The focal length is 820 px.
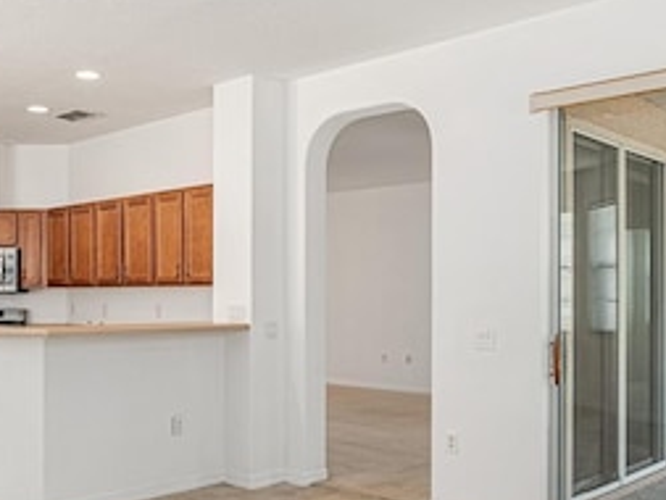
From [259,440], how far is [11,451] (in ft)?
5.56

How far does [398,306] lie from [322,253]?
225 inches

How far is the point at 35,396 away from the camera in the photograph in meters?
4.51

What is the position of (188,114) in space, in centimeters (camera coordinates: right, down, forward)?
(-124, -114, 685)

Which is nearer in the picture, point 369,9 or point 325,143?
point 369,9

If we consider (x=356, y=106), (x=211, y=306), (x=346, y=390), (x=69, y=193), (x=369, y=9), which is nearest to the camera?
(x=369, y=9)

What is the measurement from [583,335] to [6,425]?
129 inches

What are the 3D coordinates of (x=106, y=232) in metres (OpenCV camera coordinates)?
(-2.02, -0.15, 7.07)

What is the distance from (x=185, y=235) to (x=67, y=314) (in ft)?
7.45

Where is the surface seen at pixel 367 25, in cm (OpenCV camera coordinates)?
(16, -122, 462)

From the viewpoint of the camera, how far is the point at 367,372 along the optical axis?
38.6ft

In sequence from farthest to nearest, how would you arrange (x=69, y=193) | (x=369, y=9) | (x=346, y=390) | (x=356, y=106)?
(x=346, y=390)
(x=69, y=193)
(x=356, y=106)
(x=369, y=9)

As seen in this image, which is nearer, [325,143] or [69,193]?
[325,143]

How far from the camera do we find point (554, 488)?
455 centimetres

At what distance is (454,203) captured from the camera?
194 inches

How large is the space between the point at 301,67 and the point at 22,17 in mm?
1872

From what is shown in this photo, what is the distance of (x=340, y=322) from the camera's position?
12.2m

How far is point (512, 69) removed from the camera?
471 centimetres

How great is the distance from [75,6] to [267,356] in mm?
2648

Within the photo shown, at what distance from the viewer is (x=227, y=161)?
572 cm

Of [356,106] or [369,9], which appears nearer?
[369,9]

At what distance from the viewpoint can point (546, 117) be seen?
459 cm

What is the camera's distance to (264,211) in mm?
5650
